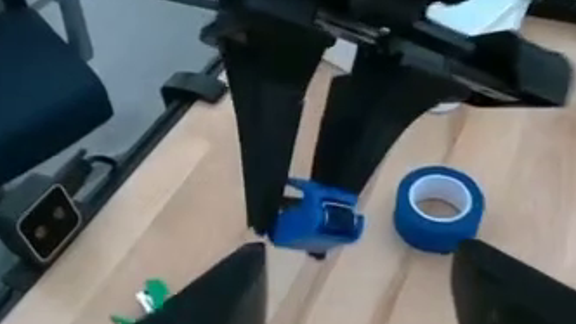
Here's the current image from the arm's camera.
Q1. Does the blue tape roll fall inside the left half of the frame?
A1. no

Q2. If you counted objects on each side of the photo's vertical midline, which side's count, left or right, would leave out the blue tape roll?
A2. left

